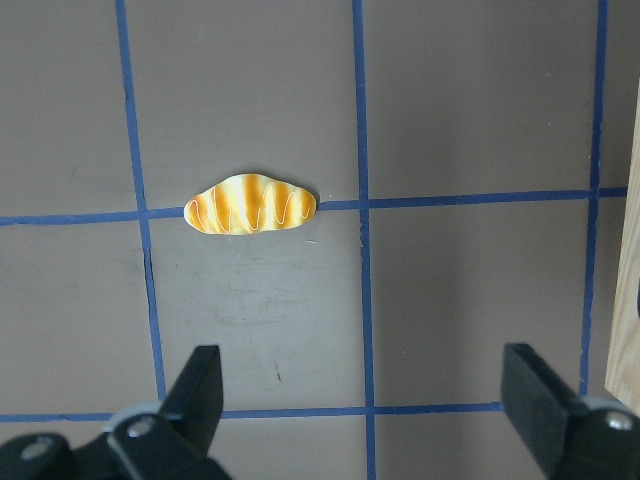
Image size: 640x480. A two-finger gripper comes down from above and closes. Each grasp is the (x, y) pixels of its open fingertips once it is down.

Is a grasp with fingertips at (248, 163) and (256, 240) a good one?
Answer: Yes

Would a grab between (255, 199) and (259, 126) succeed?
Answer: No

